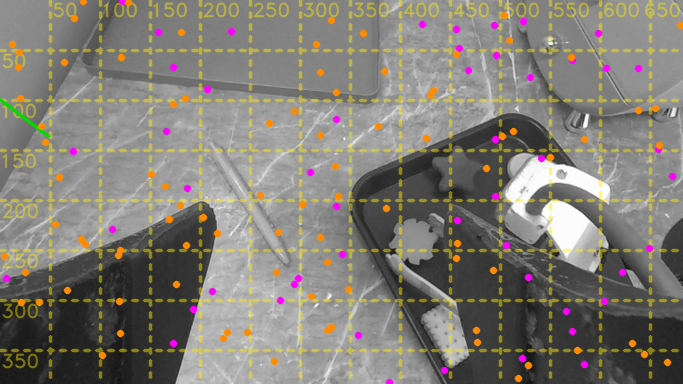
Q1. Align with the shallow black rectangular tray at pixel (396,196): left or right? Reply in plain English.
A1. Easy: right.

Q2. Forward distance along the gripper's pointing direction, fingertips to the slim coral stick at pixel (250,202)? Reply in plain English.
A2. Something like 0.129 m.

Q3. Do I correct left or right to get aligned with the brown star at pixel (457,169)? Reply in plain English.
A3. The brown star at pixel (457,169)? right.

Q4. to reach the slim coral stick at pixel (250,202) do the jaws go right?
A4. No.

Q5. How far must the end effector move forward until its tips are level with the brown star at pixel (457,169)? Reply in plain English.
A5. 0.173 m or so.

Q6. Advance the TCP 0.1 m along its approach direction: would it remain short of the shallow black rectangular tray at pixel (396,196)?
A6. Yes.

